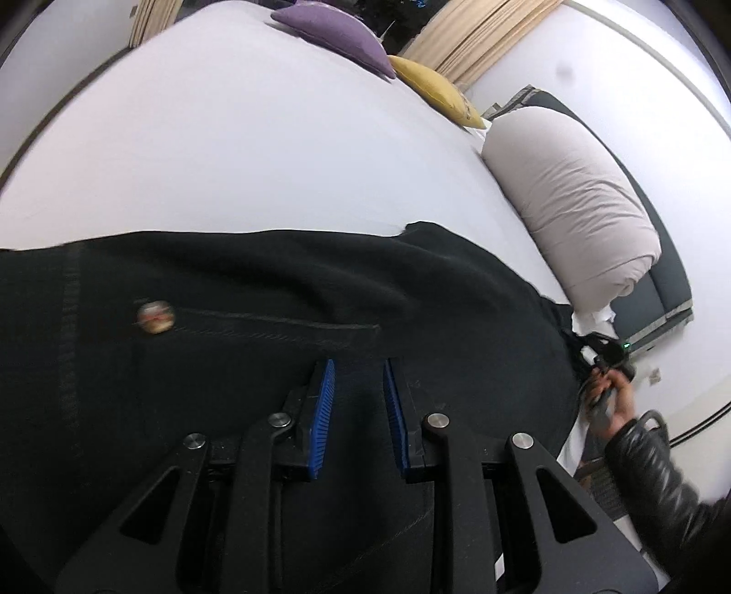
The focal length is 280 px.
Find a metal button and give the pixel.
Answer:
(155, 315)

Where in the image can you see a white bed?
(228, 136)

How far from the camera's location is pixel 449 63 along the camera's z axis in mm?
2282

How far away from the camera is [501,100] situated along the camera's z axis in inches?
92.66

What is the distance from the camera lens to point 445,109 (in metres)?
0.94

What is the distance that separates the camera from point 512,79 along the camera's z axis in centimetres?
217.9

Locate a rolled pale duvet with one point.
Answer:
[575, 201]

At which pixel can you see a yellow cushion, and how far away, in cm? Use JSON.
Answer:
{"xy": [434, 89], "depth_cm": 93.2}

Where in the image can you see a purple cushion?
(338,32)

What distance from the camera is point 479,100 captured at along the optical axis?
2.56 metres
